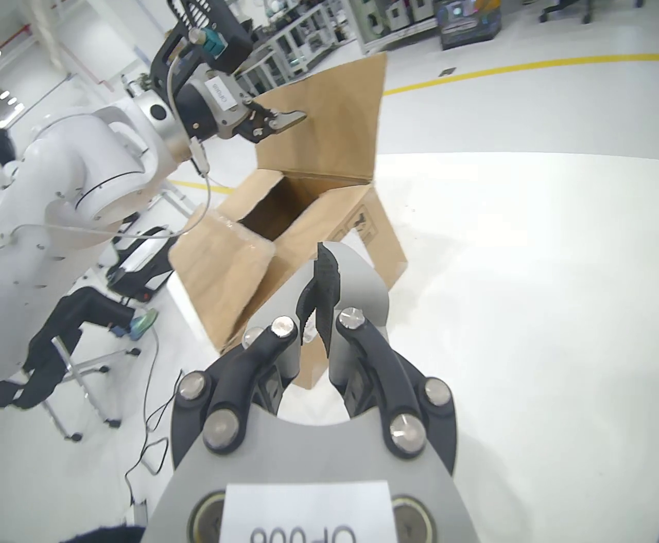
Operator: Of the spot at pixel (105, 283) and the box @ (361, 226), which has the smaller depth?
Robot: The box @ (361, 226) is closest.
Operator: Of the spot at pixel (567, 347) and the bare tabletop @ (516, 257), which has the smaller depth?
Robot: The spot at pixel (567, 347) is closest.
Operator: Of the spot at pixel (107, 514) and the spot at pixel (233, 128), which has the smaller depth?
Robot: The spot at pixel (233, 128) is closest.
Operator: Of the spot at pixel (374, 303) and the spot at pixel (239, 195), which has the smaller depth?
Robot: The spot at pixel (374, 303) is closest.
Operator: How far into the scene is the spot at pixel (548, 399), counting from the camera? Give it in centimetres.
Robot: Roughly 21.2cm.
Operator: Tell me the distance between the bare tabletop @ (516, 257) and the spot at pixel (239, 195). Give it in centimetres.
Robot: 43.4cm
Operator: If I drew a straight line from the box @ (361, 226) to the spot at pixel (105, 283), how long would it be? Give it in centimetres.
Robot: 275.2cm
